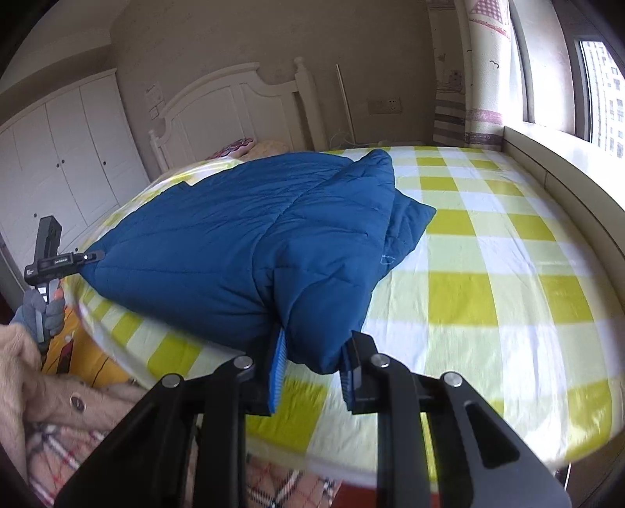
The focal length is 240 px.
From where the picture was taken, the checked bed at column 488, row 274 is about 17.1 centimeters away.
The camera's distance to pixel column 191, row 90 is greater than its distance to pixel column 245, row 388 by 114.0 centimeters.
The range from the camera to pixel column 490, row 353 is 12.1 centimeters.
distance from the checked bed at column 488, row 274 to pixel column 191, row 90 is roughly 182.8 centimeters
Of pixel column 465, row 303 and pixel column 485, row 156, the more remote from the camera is pixel column 485, row 156.
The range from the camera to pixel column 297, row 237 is 13.7 centimeters.
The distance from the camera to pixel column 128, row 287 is 17.9 centimeters.
